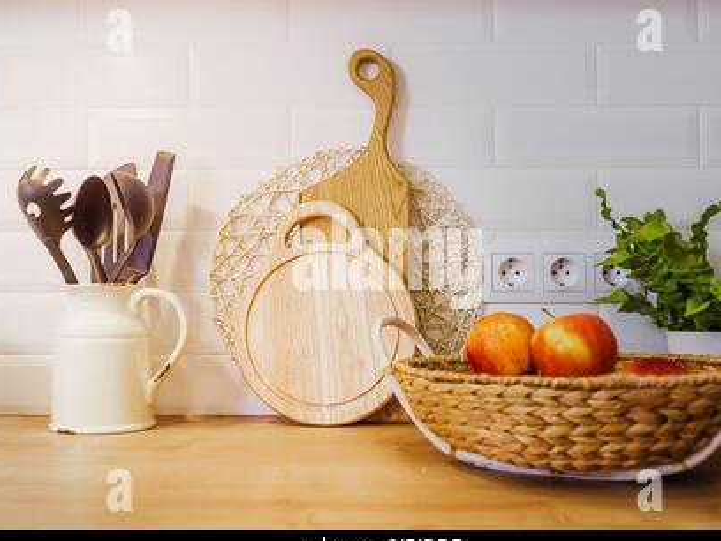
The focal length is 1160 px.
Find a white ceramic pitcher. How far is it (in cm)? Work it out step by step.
Position in the image: (106, 361)
Opposite edges: (92, 432), (122, 285)
Size in pixels = √((122 - 92)² + (432 - 285)²) = 150 px
Actual size ≈ 17.9 cm
Distance from the camera = focal length × actual size / size in pixels = 1160 × 17.9 / 150 = 138.4 cm
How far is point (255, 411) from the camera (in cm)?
151.4
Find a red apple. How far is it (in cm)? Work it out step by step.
Position in the image: (575, 347)
Opposite edges: (531, 349), (615, 343)
Size in pixels = √((615 - 531)² + (349 - 343)²) = 84 px
Actual size ≈ 8.9 cm
Distance from the camera = focal length × actual size / size in pixels = 1160 × 8.9 / 84 = 122.9 cm
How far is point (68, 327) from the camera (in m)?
1.38
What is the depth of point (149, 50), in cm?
152.6
